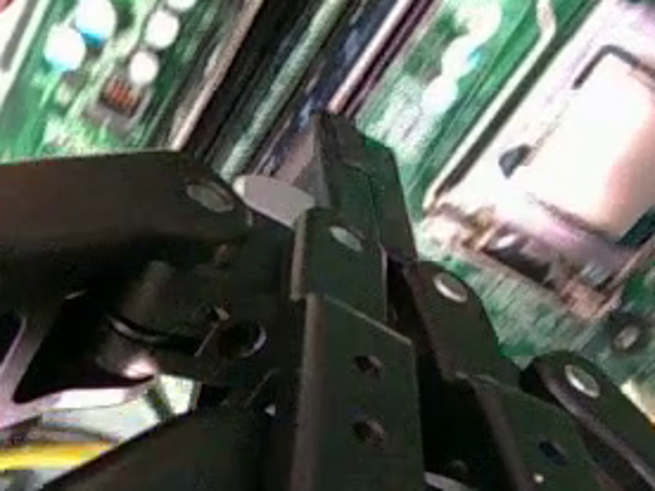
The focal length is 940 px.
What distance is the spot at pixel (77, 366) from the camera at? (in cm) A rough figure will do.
Somewhere near 11 centimeters.
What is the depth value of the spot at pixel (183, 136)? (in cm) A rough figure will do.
I'd say 19 centimeters.
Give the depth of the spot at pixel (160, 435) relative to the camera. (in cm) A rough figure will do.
It's 8 centimeters away.
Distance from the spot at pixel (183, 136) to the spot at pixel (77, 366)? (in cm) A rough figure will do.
~9 centimeters
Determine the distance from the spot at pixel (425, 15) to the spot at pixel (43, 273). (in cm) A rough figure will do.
It comes to 12 centimeters.
